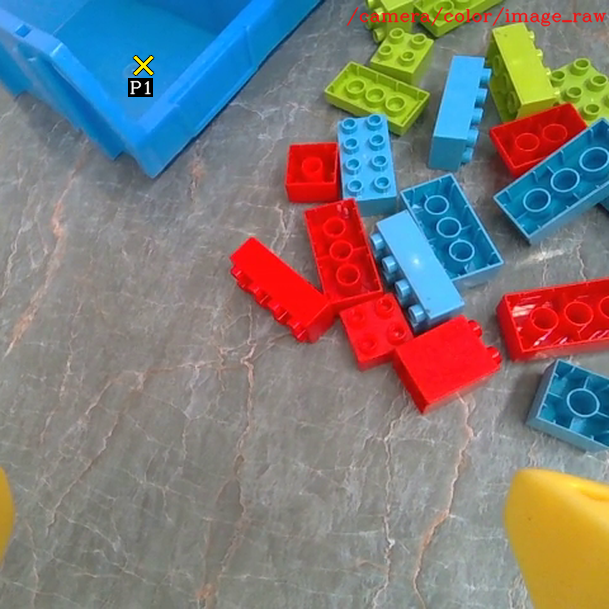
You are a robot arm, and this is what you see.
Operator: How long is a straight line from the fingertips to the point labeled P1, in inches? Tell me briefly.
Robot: 16.0 inches from the fingertips.
